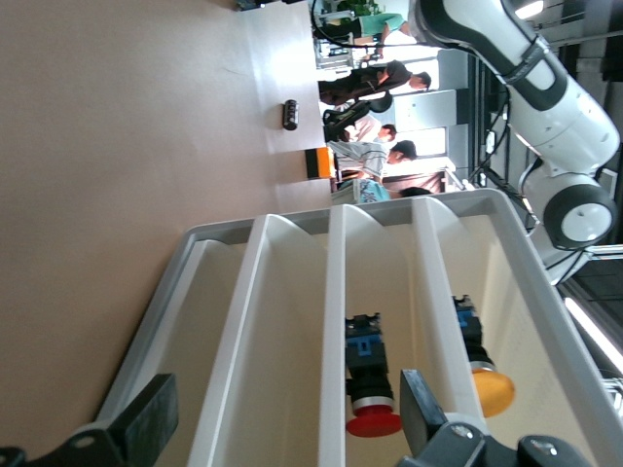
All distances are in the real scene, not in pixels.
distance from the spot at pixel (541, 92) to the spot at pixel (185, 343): 0.58 m.
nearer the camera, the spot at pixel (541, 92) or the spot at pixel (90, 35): The spot at pixel (90, 35).
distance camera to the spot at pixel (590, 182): 0.64 m.
